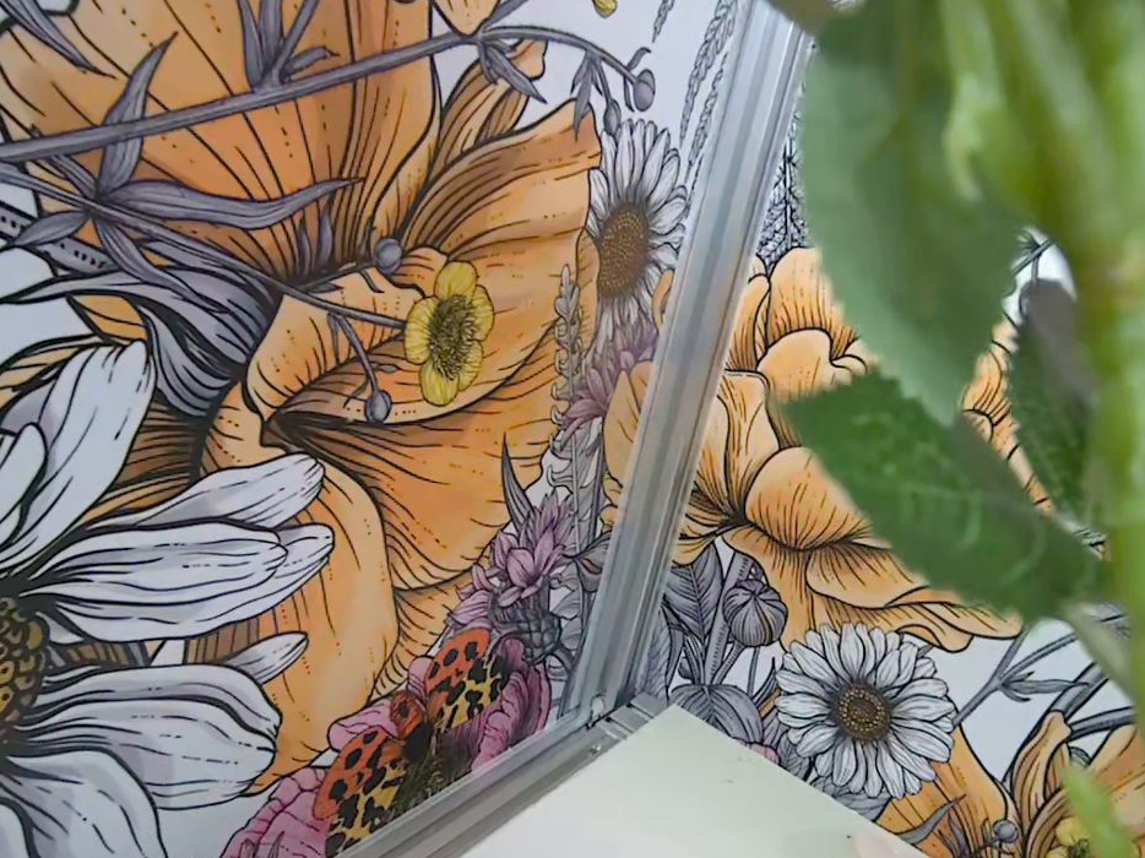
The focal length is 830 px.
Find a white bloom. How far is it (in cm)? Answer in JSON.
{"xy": [864, 696], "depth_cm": 56.2}
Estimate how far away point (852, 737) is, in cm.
57.0
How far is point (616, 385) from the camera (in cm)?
53.8
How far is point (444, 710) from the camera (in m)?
0.51
